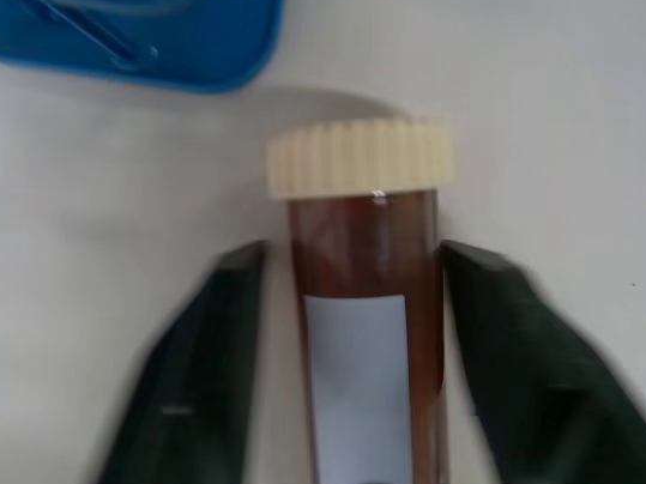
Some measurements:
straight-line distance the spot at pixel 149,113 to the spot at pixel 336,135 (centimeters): 4.9
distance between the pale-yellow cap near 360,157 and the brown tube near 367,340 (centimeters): 3.3
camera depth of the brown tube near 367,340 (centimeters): 8.5
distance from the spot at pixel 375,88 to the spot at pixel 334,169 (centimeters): 3.2
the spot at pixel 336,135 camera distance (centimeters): 8.1
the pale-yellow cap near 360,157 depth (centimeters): 8.1
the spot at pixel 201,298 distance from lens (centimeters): 8.3
